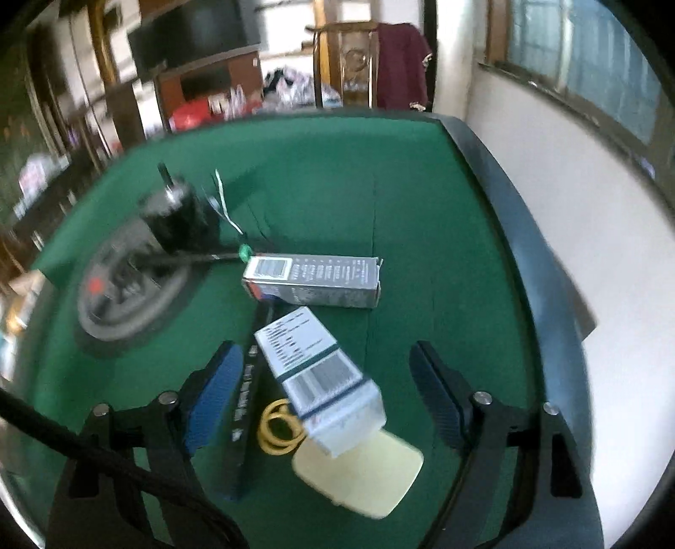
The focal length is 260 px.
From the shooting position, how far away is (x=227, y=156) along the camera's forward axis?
37.5 cm

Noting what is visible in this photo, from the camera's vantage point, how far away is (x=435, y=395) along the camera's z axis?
0.081 meters

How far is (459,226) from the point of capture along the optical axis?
0.236 m

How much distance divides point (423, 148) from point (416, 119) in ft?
0.476

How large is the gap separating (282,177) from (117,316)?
0.827 ft

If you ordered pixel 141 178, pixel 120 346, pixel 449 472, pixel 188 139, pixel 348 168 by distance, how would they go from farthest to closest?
pixel 188 139 → pixel 141 178 → pixel 348 168 → pixel 120 346 → pixel 449 472

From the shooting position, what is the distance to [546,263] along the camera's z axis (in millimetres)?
190

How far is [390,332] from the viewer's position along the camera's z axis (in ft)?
0.579

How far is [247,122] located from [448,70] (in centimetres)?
140.3

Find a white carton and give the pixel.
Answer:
(320,375)

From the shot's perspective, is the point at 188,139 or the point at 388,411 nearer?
the point at 388,411

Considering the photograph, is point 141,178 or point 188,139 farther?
point 188,139

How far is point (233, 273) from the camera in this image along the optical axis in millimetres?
220

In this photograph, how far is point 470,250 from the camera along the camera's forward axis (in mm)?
216

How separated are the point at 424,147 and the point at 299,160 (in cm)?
19.4

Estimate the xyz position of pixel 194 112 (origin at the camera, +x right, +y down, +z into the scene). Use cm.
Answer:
(-110.2, -139.8, 166.8)

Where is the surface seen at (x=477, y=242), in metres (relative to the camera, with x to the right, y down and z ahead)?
(0.149, -0.035, 0.221)

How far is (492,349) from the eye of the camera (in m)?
0.158
